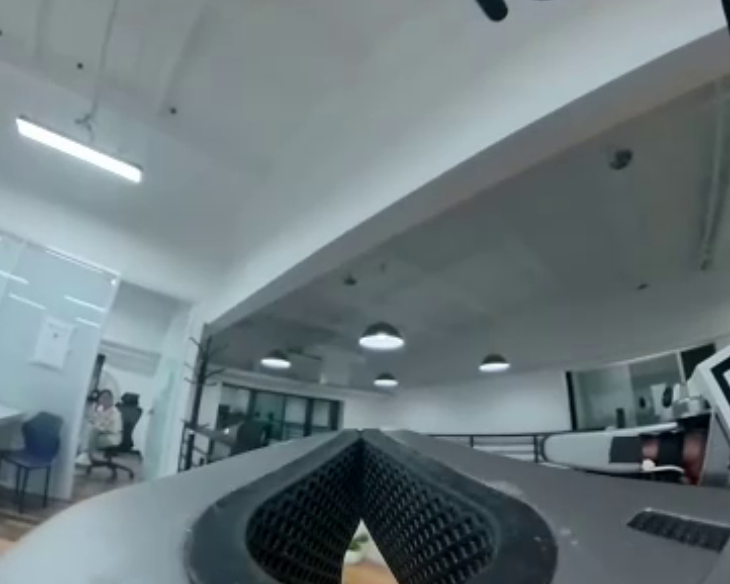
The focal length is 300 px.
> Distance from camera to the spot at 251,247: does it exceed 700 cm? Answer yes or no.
no
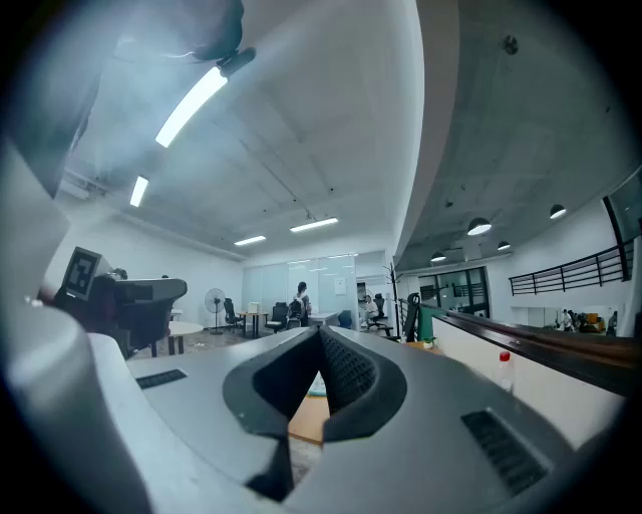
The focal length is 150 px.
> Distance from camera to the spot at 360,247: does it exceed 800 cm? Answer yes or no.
no
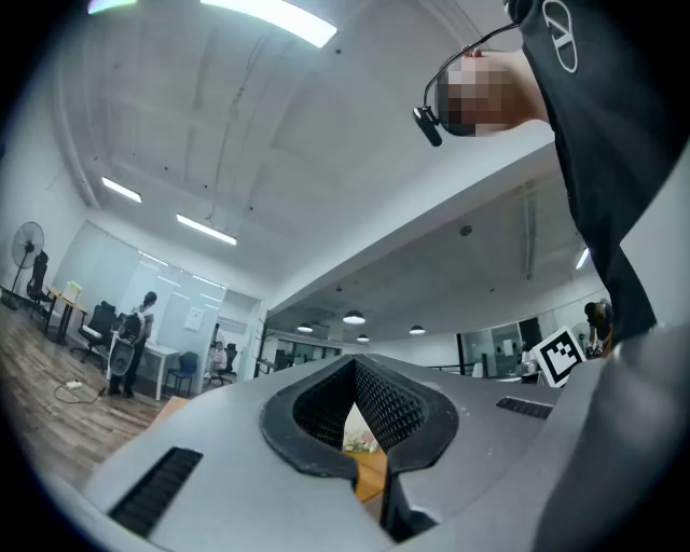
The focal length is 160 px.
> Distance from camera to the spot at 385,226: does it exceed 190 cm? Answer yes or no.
no
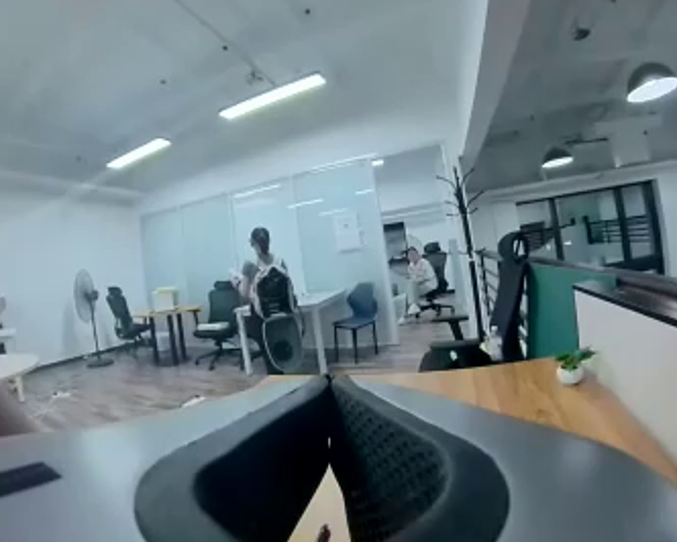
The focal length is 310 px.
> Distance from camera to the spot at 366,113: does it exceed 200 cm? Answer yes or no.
yes
